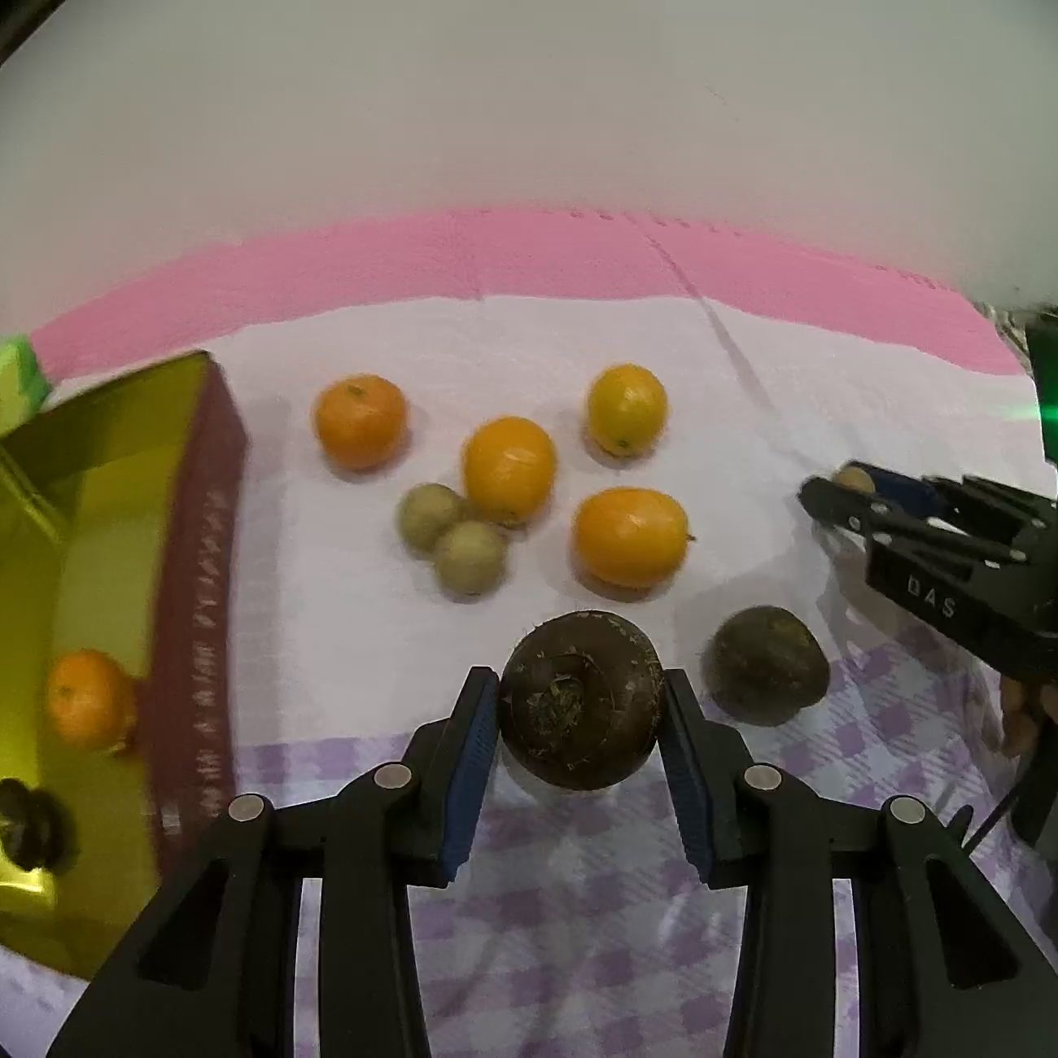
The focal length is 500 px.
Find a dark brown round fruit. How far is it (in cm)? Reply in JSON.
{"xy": [579, 710], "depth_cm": 10.2}
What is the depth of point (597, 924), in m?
0.12
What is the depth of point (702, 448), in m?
0.22
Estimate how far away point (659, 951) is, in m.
0.11
